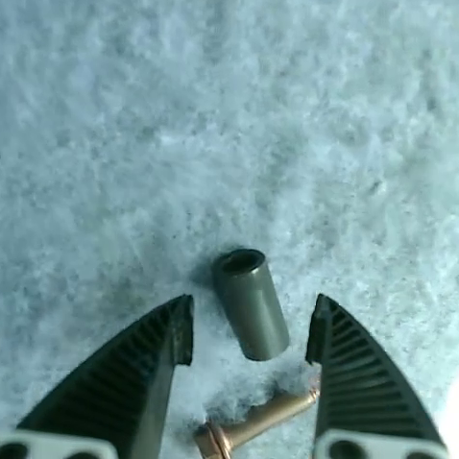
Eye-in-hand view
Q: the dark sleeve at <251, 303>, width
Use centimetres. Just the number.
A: 1.8
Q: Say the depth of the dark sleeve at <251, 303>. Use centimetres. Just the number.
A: 13.8
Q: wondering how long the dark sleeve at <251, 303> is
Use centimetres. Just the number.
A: 3.8
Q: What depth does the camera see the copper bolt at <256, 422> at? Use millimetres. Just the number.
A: 161
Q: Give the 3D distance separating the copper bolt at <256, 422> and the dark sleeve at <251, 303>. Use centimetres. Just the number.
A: 5.4
